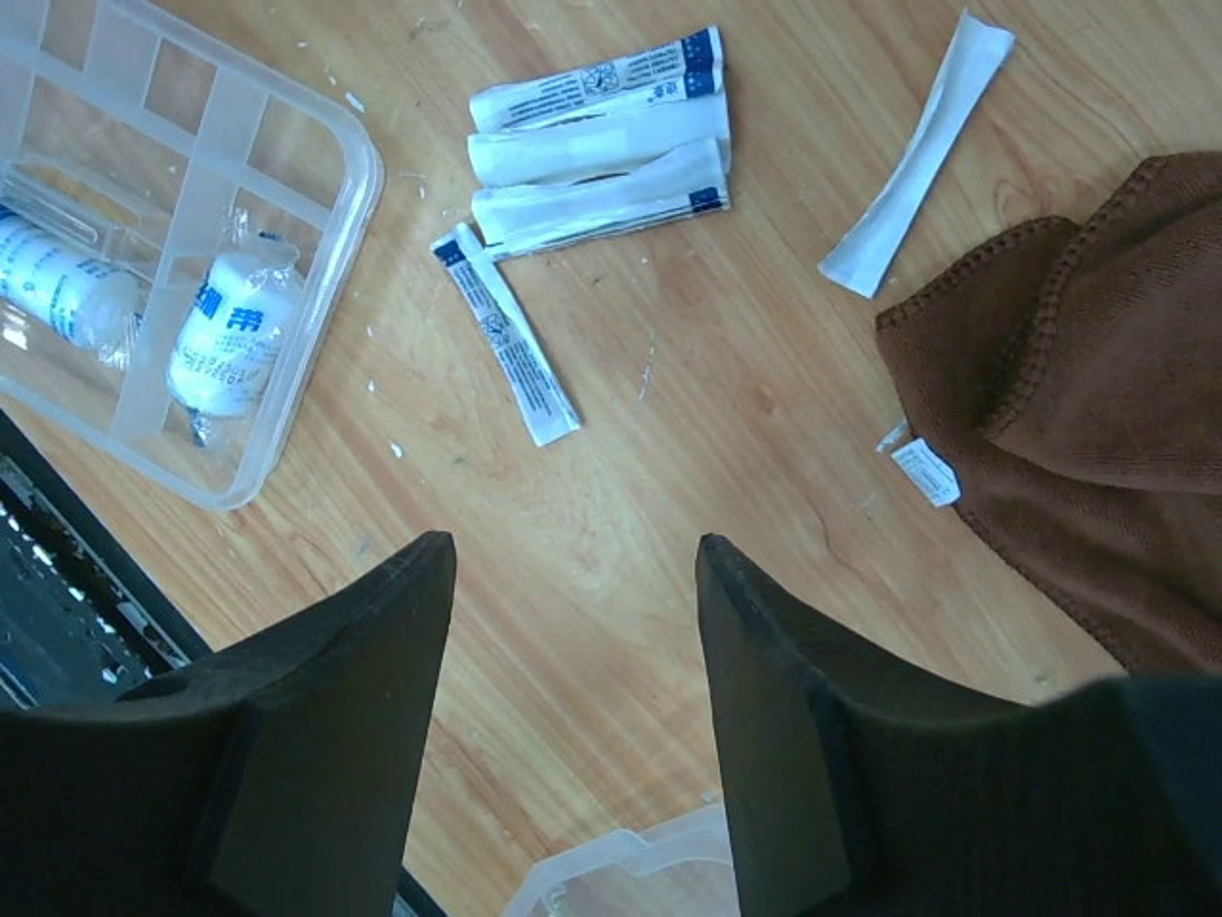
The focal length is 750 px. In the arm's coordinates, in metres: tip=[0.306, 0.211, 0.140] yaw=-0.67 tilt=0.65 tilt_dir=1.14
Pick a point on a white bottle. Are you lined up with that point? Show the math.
White bottle: at (83, 297)
Where the gripper would land, going straight down: (646, 426)
Error right in the image ~ -0.201 m
Error up in the image ~ 0.045 m
Image right, in the arm's axes = (cos(yaw), sin(yaw)) = (cos(-0.67), sin(-0.67)) = (0.784, -0.621)
Image up, in the arm's axes = (-sin(yaw), cos(yaw)) = (0.621, 0.784)
Move = error right * image right + error up * image up = -0.201 * (0.784, -0.621) + 0.045 * (0.621, 0.784) = (-0.130, 0.160) m
New position = tip + move = (0.306, 0.211) + (-0.130, 0.160) = (0.176, 0.371) m
Length of the move = sqrt((-0.130)**2 + 0.160**2) = 0.206 m
Lined up (within 0.02 m)? 0.206 >= 0.02, so no
